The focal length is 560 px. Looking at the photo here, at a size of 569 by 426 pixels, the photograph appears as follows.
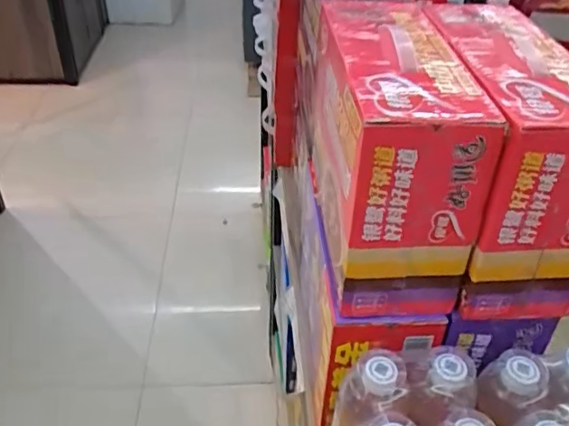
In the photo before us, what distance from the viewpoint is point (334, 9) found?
623 mm

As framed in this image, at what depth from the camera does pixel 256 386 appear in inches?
73.30

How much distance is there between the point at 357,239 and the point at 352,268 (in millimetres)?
33

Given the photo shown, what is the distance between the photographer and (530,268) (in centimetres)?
48.9

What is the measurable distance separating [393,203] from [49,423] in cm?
182.6

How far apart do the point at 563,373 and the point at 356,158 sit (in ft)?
0.99

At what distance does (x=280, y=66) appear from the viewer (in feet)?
3.54

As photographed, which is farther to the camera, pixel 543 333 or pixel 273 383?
pixel 273 383

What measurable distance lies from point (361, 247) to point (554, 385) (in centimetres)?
25.1

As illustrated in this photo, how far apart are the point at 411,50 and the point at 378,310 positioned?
24.9 centimetres

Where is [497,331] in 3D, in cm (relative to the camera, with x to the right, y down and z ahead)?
(20.6, 11.5, 54.3)

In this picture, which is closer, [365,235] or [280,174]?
[365,235]

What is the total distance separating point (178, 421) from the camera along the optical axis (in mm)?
1872

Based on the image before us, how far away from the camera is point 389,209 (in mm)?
446

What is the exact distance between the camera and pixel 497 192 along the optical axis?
43.8 cm

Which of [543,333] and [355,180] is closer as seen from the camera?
[355,180]

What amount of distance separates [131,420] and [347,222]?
1.67 metres

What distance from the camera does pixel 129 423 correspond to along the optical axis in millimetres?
1886

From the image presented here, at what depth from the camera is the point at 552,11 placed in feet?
3.66

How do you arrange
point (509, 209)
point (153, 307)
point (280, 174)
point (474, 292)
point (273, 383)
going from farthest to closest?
point (153, 307), point (273, 383), point (280, 174), point (474, 292), point (509, 209)

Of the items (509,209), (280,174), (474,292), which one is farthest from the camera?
(280,174)

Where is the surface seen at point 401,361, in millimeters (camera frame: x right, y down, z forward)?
(106, 135, 512)

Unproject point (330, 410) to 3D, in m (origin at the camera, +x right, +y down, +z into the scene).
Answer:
(0.050, 0.212, 0.608)
